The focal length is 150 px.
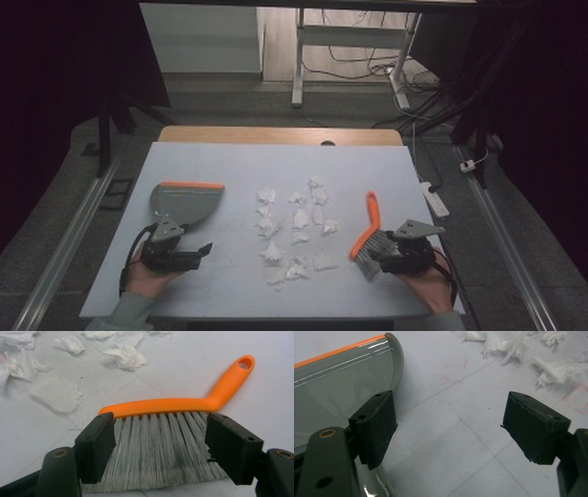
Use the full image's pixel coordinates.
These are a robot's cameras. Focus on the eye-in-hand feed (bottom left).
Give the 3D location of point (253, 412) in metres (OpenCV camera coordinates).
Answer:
(0.118, -0.002, 0.165)

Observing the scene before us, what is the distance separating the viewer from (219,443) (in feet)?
0.269

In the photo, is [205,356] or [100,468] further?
[205,356]

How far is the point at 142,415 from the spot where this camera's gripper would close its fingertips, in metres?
0.035

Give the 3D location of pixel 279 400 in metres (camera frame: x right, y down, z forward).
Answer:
(0.154, -0.016, 0.174)

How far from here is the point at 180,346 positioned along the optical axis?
0.713 ft

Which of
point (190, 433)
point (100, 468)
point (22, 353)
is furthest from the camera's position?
point (22, 353)

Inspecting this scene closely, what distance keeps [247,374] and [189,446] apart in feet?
0.405

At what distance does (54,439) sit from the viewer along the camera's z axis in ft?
0.470

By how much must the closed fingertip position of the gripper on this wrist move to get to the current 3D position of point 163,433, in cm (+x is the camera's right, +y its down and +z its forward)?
(0.6, 1.1, 2.2)

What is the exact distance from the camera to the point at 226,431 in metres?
0.076

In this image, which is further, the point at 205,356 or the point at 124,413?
the point at 205,356

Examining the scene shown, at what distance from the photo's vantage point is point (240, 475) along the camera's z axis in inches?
2.67

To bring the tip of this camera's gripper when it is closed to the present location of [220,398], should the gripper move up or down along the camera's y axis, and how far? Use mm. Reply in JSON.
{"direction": "up", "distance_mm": 23}

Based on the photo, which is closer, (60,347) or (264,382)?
(264,382)

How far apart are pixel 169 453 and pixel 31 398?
16.0 cm

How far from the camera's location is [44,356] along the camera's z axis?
20.0 cm

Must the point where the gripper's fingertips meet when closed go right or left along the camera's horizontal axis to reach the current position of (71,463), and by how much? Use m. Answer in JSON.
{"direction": "left", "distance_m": 0.039}

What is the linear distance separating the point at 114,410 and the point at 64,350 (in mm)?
133

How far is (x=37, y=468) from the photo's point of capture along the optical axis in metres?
0.130

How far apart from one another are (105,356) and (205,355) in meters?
0.138

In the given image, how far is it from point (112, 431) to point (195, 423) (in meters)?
0.078

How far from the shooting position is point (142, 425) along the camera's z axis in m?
0.139

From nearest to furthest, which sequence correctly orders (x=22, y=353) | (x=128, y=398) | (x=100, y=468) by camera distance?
(x=100, y=468) → (x=128, y=398) → (x=22, y=353)

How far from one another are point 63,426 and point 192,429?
0.124 m

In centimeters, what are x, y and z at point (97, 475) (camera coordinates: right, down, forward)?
(-2.3, 2.9, 7.1)

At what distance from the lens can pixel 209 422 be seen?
0.092m
